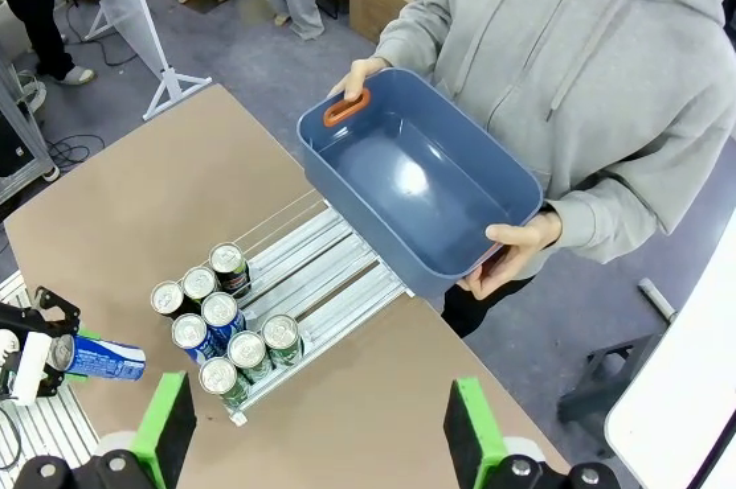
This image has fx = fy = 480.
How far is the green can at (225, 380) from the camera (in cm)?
64.0
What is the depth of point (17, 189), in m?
1.872
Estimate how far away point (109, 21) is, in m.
2.494
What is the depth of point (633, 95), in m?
0.423
